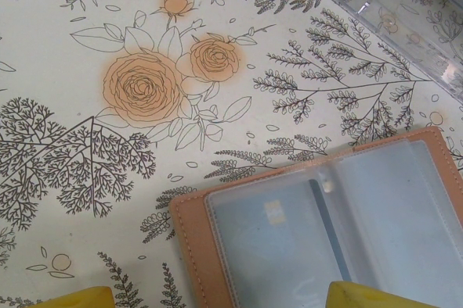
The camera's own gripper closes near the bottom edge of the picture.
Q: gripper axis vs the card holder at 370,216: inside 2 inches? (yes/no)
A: no
